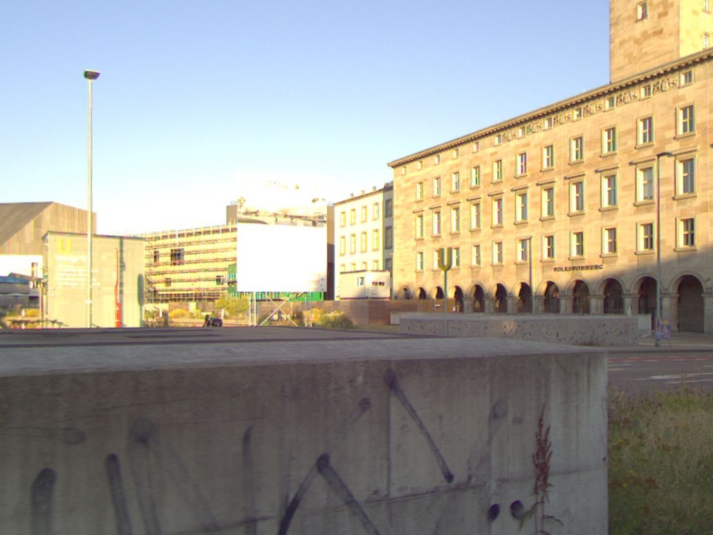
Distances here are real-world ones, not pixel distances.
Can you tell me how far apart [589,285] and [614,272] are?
2.80 metres

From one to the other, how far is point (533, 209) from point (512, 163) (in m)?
5.54

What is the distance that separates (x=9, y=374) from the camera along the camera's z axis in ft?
7.18

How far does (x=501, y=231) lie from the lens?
69200mm

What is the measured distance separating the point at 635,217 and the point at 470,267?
70.2 feet

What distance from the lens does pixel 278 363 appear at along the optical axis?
263 centimetres

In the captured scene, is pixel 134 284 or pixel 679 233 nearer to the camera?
pixel 134 284

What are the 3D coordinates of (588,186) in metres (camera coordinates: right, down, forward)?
(20.36, -6.83, 59.54)

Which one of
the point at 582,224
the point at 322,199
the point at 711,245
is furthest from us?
the point at 582,224

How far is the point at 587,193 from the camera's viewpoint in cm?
5957

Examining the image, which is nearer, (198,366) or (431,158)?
(198,366)

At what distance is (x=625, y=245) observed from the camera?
56024 mm

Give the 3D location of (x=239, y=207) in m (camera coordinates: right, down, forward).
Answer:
(-4.73, -2.31, 27.24)

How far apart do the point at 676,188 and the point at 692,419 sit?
50567 mm

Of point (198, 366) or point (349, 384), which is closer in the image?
point (198, 366)

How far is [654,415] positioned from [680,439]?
1.19m

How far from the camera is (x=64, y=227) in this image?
2451 cm

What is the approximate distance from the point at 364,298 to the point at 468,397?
65.6m

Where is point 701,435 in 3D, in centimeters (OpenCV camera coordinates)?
(313, 147, 607)

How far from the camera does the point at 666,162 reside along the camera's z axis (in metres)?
52.9

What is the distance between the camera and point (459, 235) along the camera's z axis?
75.4 metres

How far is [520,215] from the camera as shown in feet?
219

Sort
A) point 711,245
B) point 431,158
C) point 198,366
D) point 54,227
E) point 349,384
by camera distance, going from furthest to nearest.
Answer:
point 431,158
point 711,245
point 54,227
point 349,384
point 198,366
